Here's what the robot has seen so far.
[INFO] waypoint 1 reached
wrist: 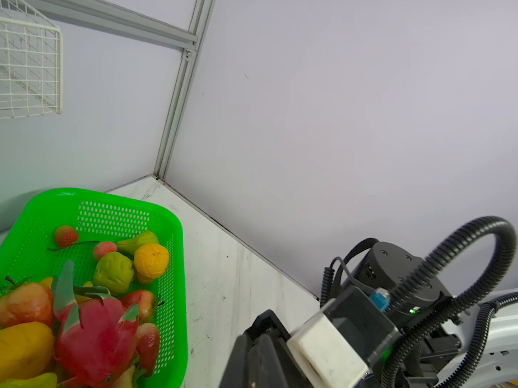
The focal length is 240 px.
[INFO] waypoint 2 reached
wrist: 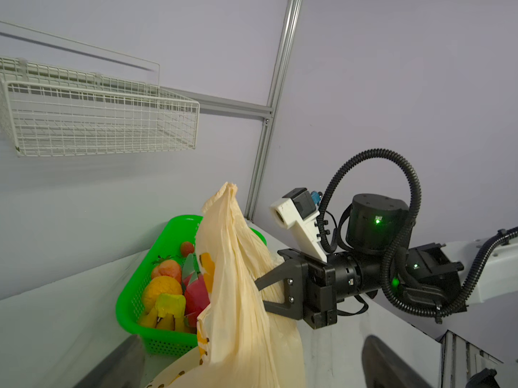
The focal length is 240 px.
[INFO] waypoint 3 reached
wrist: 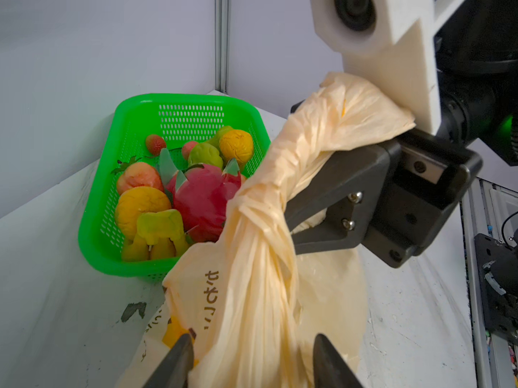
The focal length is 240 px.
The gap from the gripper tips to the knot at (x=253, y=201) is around 5.5 cm.
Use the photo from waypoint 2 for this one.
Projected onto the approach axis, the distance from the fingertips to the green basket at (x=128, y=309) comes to 23.6 cm.
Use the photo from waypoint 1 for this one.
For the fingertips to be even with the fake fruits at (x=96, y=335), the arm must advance 14.5 cm.
